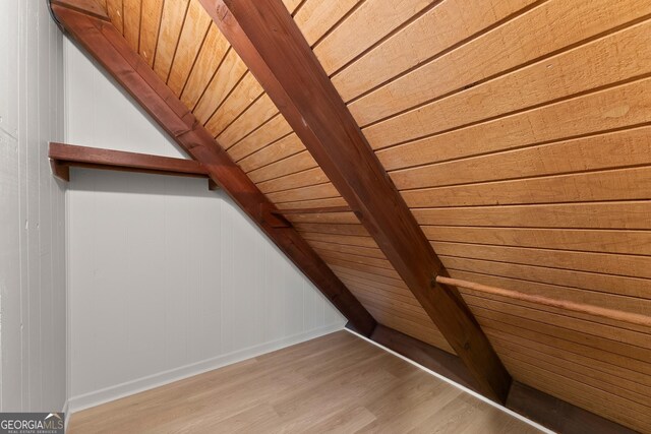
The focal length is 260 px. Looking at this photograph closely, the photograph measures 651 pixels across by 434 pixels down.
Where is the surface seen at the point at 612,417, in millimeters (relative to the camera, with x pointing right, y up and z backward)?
(1453, -1013, -1329)

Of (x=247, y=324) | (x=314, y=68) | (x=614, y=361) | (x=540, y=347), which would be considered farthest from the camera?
(x=247, y=324)

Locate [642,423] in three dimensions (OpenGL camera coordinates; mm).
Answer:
(1487, -969, -1233)

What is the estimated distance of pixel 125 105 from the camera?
5.16 ft

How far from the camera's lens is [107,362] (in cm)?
157

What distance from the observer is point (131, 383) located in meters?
1.64

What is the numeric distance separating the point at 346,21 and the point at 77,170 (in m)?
1.65

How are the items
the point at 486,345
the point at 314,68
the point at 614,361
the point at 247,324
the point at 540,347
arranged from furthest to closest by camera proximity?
the point at 247,324 > the point at 486,345 > the point at 540,347 > the point at 614,361 > the point at 314,68

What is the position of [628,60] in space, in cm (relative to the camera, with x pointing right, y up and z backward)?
(61, 32, -53)

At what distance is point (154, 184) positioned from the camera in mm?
1688

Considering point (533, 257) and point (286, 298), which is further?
point (286, 298)

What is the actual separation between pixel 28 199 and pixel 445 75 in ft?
4.69

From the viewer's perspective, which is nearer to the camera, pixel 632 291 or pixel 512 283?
pixel 632 291

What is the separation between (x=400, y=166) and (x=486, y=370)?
142 centimetres

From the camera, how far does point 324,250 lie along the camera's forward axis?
2.10 metres

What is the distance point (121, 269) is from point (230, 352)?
0.97 metres

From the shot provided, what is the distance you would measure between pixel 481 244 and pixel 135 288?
6.39 ft

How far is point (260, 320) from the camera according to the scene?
7.03ft

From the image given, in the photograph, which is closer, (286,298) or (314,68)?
(314,68)

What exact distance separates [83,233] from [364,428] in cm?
191

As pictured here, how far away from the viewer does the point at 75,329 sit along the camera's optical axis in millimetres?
1472

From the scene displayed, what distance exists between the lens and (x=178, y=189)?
69.5 inches

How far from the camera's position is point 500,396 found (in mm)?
1628
